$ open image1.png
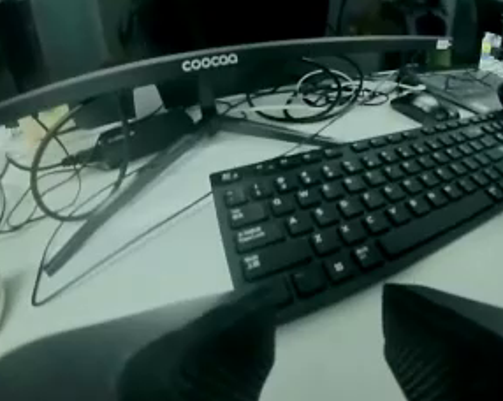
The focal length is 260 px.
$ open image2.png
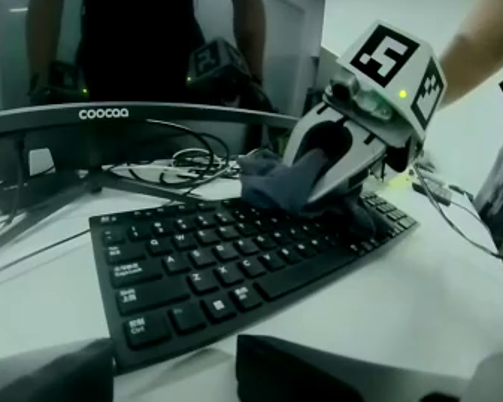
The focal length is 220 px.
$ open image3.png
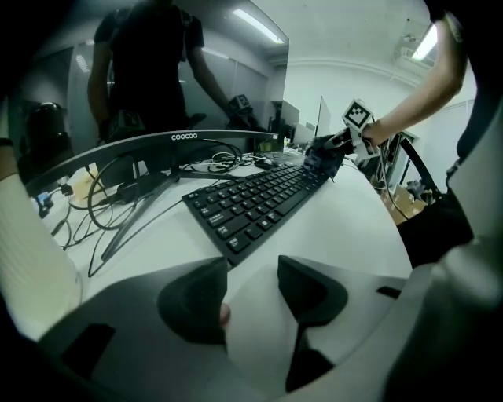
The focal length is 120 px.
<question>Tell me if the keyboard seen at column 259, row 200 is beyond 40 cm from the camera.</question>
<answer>no</answer>
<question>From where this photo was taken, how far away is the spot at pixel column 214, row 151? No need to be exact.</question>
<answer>around 42 cm</answer>
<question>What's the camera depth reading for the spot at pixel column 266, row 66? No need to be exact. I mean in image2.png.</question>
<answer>around 29 cm</answer>
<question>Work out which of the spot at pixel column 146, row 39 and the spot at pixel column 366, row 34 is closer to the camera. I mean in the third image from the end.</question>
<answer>the spot at pixel column 146, row 39</answer>
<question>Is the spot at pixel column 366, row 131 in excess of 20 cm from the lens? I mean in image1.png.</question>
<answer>yes</answer>
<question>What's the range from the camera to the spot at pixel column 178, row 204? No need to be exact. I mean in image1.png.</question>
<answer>around 24 cm</answer>
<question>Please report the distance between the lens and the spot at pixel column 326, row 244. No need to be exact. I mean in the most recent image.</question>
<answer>around 14 cm</answer>
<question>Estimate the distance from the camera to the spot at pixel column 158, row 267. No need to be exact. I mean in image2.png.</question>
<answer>around 13 cm</answer>
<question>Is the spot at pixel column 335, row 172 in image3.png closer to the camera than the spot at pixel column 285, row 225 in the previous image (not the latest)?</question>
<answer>no</answer>
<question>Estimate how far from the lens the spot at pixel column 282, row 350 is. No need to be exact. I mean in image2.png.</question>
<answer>around 6 cm</answer>
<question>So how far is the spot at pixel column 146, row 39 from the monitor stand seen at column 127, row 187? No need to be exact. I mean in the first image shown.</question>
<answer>around 13 cm</answer>
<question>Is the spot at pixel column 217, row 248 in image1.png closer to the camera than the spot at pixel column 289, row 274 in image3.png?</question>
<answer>no</answer>
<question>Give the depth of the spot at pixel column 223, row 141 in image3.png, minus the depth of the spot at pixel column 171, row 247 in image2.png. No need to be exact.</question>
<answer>26 cm</answer>
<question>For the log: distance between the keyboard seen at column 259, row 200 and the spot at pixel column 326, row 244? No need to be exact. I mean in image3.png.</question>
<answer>around 12 cm</answer>
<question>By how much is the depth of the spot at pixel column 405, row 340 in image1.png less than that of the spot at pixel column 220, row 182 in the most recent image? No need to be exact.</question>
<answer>19 cm</answer>
